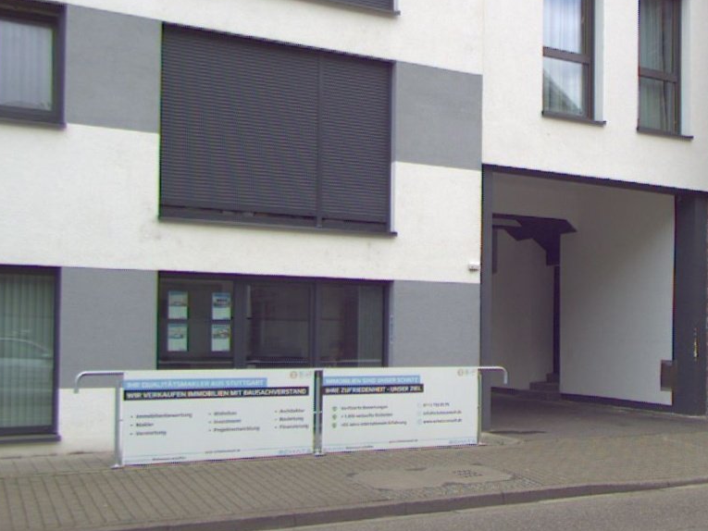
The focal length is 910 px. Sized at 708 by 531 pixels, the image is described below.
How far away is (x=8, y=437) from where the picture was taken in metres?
10.2

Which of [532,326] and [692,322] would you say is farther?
[532,326]

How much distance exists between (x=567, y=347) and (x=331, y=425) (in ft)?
26.5

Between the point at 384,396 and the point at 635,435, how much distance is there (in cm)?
386

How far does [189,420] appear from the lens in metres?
9.54

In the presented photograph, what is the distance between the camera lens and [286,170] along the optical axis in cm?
1144

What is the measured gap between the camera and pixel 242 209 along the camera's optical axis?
1122 cm

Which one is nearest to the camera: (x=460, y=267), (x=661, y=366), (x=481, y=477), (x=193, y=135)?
(x=481, y=477)

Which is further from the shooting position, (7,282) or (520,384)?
(520,384)

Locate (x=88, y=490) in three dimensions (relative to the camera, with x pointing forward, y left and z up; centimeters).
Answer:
(860, 239, -198)

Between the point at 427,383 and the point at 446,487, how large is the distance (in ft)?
7.07

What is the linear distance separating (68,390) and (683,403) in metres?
9.27

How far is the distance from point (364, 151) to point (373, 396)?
10.6 ft

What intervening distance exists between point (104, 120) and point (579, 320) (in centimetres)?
966

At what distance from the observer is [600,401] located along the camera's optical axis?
16.0m

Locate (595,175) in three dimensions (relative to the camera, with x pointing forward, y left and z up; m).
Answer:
(13.24, -3.59, 1.29)

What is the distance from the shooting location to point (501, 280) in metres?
19.2

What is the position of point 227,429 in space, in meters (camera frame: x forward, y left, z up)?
(9.69, 1.30, -1.65)

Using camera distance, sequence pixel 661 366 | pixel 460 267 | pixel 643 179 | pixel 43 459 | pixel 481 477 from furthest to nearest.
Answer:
1. pixel 661 366
2. pixel 643 179
3. pixel 460 267
4. pixel 43 459
5. pixel 481 477

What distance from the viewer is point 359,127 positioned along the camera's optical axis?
11921 millimetres

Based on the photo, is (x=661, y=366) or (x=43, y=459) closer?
(x=43, y=459)

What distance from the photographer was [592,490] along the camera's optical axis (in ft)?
28.2

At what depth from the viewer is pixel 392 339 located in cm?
1176
